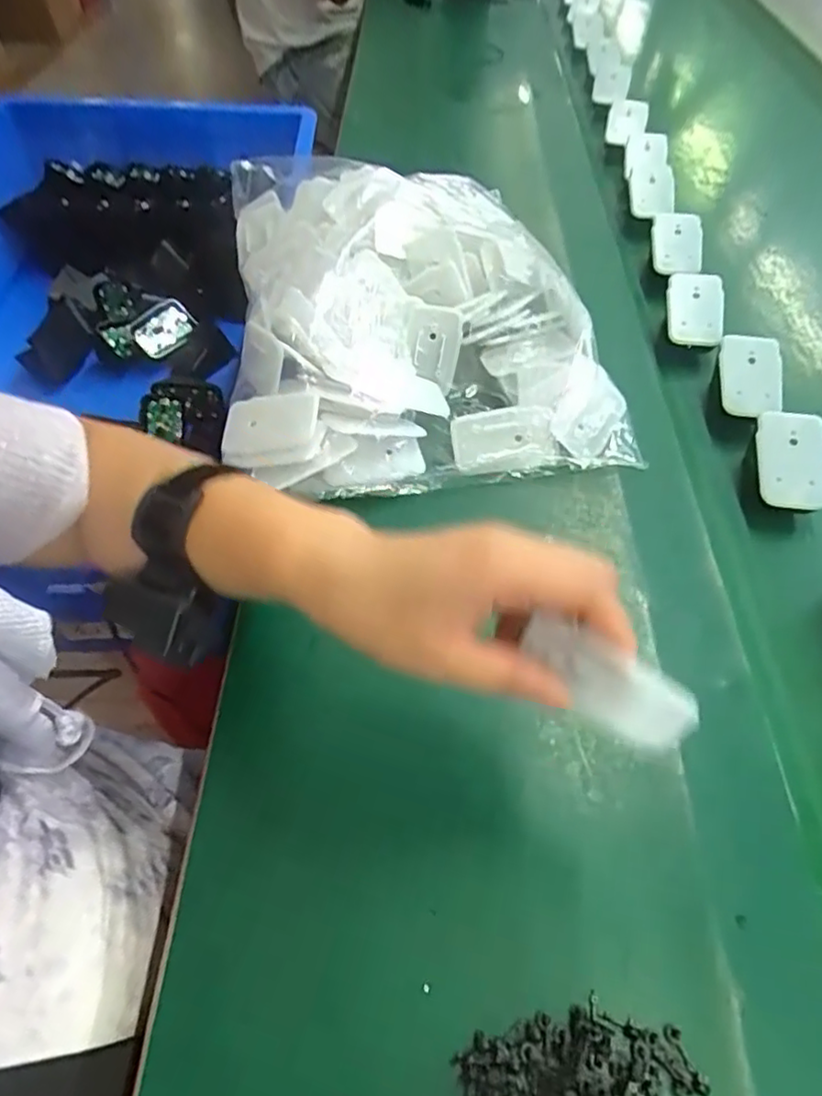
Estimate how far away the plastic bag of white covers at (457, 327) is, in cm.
50.6
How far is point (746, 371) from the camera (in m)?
0.460
